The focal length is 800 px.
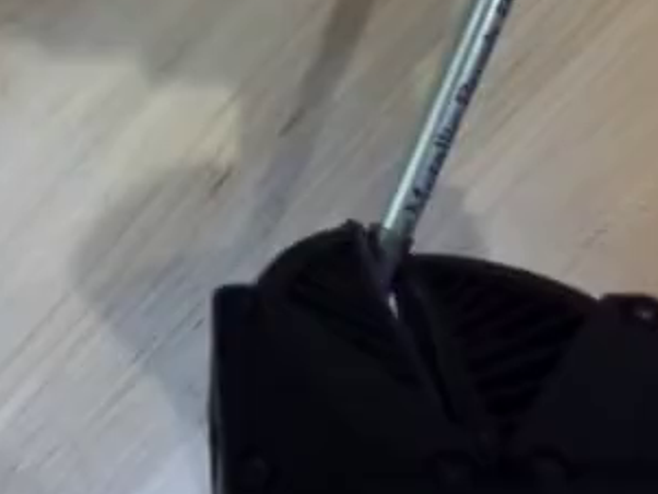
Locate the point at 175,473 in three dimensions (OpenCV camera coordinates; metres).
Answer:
(-0.055, 0.081, 0.283)

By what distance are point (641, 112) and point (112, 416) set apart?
20.8cm

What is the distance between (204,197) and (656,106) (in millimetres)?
154

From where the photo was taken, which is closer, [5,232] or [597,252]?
[5,232]

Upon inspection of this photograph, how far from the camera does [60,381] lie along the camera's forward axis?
273mm

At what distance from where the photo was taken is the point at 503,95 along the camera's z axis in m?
0.28

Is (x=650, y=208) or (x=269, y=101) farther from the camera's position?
(x=650, y=208)

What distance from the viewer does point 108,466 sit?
28.0 centimetres

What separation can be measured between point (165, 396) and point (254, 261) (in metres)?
0.06

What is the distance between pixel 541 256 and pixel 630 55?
0.07 metres

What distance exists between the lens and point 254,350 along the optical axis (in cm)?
14.8

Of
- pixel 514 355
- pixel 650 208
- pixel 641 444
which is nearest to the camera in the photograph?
pixel 641 444

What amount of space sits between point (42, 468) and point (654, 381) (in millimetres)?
211

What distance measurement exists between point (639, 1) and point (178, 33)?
152 millimetres

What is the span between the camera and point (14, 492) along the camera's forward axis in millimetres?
277

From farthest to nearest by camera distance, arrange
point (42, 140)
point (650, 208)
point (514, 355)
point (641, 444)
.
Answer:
point (650, 208) → point (42, 140) → point (514, 355) → point (641, 444)

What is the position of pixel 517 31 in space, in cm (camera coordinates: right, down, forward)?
(6.1, -7.1, 27.4)

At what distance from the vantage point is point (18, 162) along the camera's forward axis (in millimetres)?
258

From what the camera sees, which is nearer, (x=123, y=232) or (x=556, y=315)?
(x=556, y=315)

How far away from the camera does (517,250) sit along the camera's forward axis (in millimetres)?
287

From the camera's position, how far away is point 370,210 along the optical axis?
277 millimetres

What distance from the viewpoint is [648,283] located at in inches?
11.57

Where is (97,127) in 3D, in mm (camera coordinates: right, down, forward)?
(-78, -40, 260)
